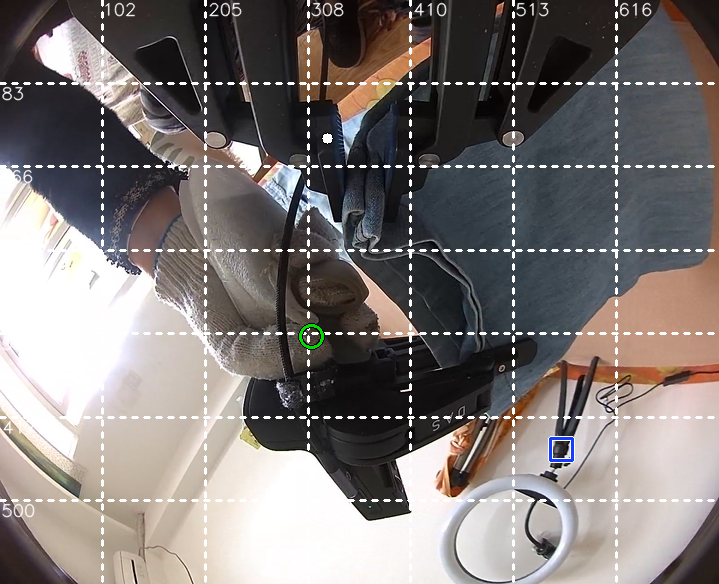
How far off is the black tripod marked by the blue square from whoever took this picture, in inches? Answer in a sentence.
The black tripod marked by the blue square has a depth from the camera of 13.3in.
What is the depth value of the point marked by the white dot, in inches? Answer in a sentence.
The point marked by the white dot has a depth from the camera of 2.8in.
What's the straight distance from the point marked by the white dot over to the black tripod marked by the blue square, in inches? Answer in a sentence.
The black tripod marked by the blue square lies at a distance from the point marked by the white dot of about 22.4in.
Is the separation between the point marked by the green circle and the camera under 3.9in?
no
